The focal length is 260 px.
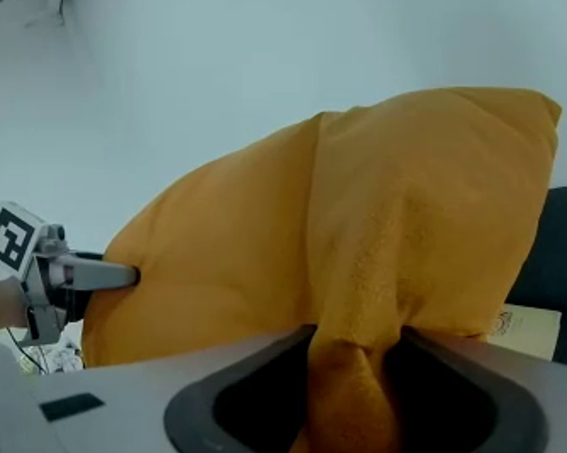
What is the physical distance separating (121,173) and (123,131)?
27.9 cm

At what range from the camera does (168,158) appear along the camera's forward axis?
1.422 m

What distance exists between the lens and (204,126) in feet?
3.459

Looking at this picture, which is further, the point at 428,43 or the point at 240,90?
the point at 240,90

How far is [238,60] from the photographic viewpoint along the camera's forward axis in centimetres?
75.4

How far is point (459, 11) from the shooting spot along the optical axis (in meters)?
0.318

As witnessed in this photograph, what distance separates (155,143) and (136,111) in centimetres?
23.6

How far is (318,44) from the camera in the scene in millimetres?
562

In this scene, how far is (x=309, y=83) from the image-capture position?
0.643 metres

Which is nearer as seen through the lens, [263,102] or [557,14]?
[557,14]

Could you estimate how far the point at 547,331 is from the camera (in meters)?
0.357

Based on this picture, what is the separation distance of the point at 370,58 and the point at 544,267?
656 mm

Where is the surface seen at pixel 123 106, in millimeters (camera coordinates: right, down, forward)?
(-1064, -727, 1499)

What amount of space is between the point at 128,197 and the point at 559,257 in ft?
6.848

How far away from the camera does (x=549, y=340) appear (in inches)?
13.46

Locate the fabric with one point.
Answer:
(342, 445)

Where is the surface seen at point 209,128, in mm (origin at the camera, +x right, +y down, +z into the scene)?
(-318, -397, 1037)

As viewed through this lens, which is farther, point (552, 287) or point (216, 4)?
point (216, 4)

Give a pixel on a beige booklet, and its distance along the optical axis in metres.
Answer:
[530,329], 0.391 metres
